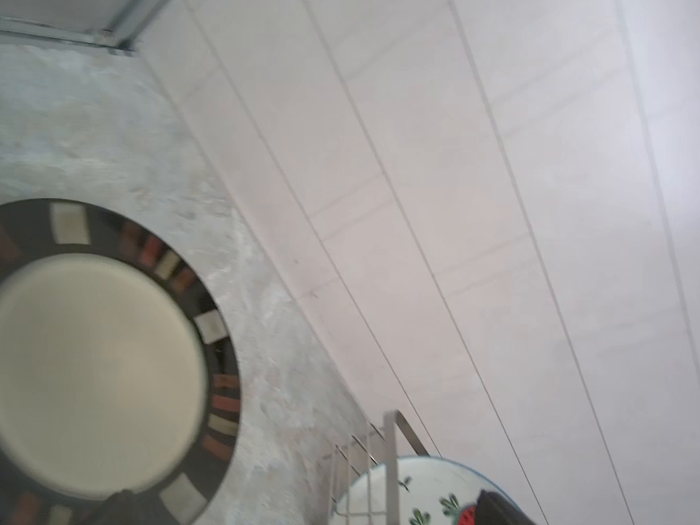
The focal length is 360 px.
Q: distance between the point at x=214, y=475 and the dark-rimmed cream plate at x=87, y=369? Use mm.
The distance is about 116 mm.
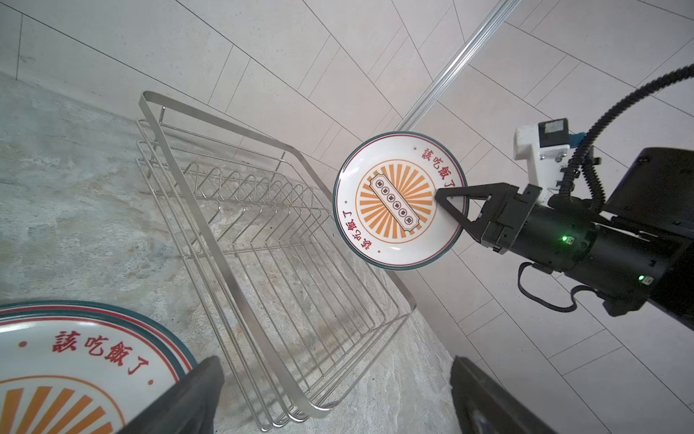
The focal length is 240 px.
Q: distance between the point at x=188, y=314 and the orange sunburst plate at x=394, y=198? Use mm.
The distance is about 291 mm.
